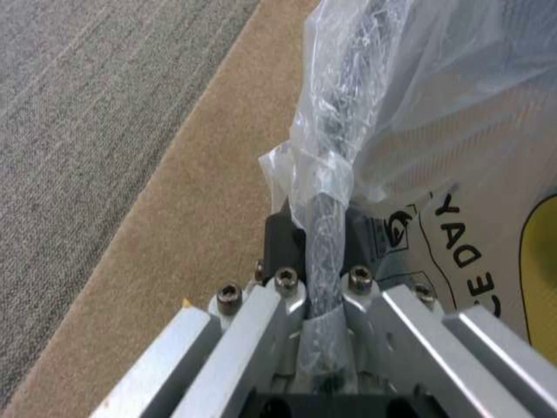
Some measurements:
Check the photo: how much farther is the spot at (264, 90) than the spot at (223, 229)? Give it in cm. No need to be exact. about 10 centimeters
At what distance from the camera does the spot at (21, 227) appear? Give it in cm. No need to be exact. about 39 centimeters
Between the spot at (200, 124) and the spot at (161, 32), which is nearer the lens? the spot at (200, 124)
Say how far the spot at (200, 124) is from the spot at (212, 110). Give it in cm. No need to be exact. about 3 centimeters
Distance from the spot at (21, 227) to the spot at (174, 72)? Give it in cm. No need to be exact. about 29 centimeters
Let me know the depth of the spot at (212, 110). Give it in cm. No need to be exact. about 47 centimeters
